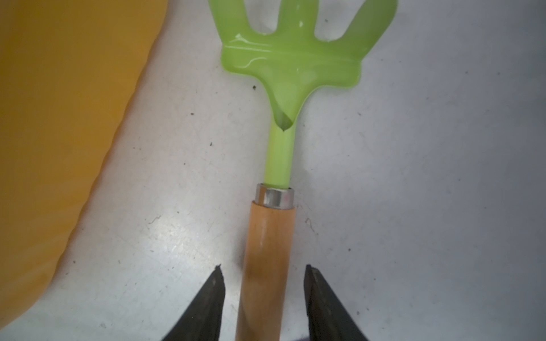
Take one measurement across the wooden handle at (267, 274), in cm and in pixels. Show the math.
Actual size ≈ 2.1 cm
Endpoints: (243, 271), (286, 277)
Size in the image = √((286 - 243)² + (277 - 271)²) = 43 px
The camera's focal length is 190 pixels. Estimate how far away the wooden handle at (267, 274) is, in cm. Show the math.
Distance = focal length × actual size / size in the image = 190 × 2.1 / 43 = 9.3 cm
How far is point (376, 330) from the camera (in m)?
0.109
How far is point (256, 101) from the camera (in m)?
0.105
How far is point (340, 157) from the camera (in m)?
0.105
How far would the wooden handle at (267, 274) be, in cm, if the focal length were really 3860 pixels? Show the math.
Distance = focal length × actual size / size in the image = 3860 × 2.1 / 43 = 188.5 cm
